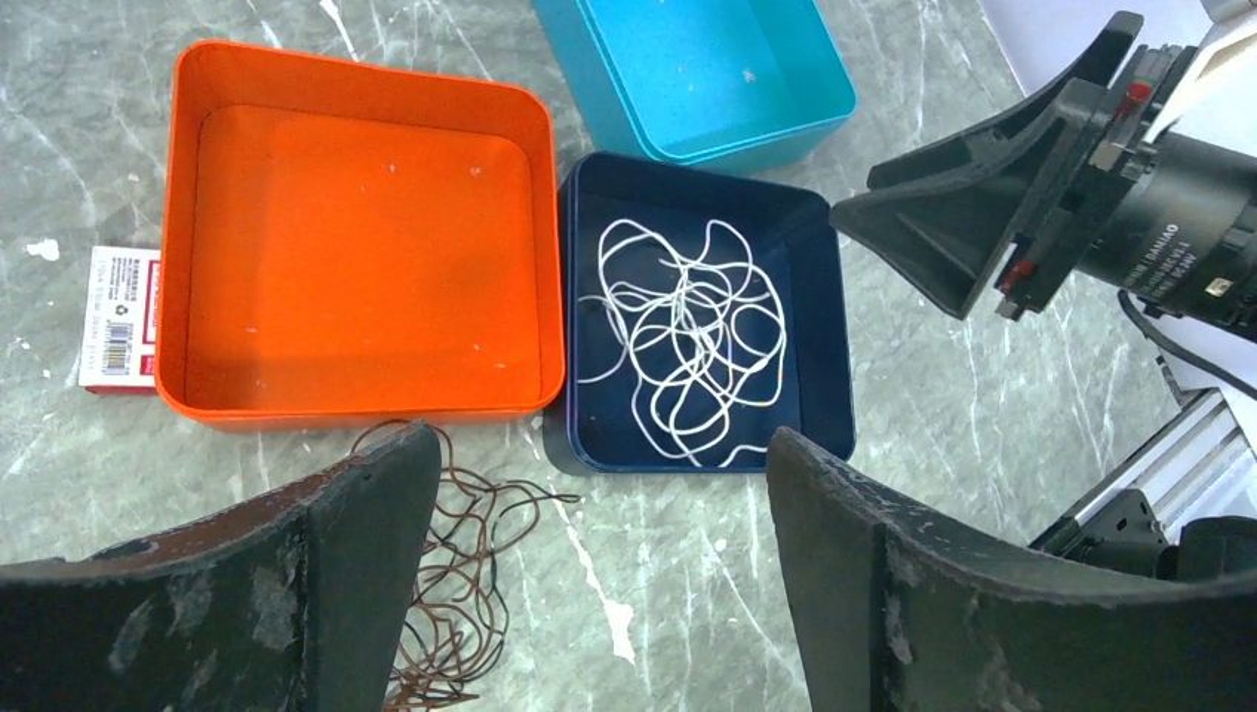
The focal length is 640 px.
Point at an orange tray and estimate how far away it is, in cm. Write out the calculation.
Location: (359, 307)
Edge pixels: (358, 424), (369, 65)
Apparent size = √((369 - 358)² + (424 - 65)²) = 359 px
Real size ≈ 18.8 cm
Depth = focal length · real size / apparent size = 640 · 18.8 / 359 = 33.5 cm
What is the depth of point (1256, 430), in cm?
63.7
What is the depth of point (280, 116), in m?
0.362
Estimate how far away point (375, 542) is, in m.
0.112
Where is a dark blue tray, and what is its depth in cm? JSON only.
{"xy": [657, 193], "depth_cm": 41.9}
